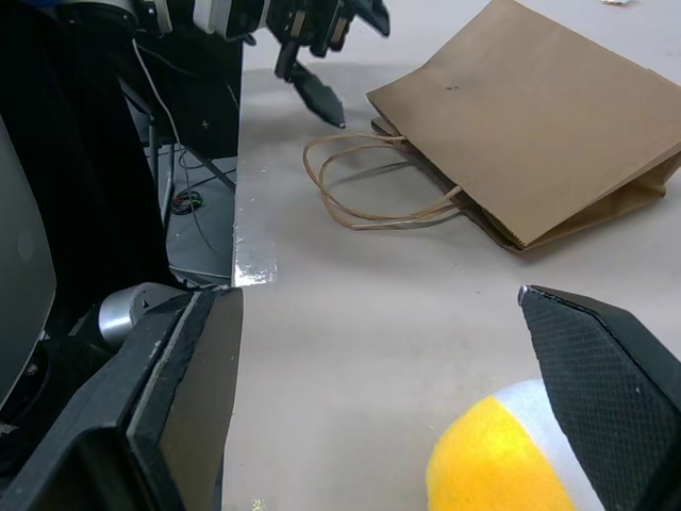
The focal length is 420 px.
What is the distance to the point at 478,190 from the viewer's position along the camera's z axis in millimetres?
271

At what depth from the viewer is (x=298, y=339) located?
23.4 centimetres

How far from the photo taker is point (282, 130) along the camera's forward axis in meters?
0.379

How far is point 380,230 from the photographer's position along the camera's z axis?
0.946ft

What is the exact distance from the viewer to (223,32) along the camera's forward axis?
0.285m

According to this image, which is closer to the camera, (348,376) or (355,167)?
(348,376)

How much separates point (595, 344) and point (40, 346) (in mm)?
336

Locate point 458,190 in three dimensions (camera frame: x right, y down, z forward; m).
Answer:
(0.083, -0.044, 0.281)

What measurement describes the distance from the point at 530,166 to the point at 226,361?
0.245 metres

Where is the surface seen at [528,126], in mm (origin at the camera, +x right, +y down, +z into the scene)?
(130, -87, 280)

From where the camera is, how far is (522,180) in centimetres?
26.2

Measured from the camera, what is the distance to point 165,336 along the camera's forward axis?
0.224 ft

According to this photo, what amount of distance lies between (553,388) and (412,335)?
0.143 m

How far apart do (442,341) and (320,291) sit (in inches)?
3.02

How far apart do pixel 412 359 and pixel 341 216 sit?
0.392 ft

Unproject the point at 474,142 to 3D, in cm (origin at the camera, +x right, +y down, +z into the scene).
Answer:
(9.7, -7.9, 29.0)

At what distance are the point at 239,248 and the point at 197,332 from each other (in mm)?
221

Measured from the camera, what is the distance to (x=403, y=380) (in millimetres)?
213

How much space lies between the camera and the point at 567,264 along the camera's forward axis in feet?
0.837

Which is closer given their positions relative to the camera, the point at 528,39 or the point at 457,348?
the point at 457,348
